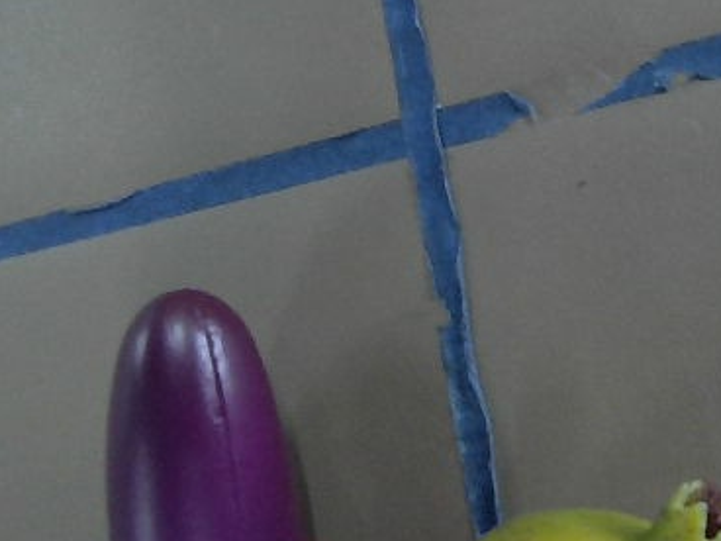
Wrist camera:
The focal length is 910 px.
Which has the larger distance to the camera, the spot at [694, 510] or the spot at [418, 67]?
The spot at [418, 67], I'd say.
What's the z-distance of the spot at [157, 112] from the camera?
The camera is 26.1 centimeters from the spot at [157, 112].
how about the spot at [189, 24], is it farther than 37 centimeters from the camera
no
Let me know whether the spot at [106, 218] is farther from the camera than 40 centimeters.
no
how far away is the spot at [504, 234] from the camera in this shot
About 21.5 centimeters.
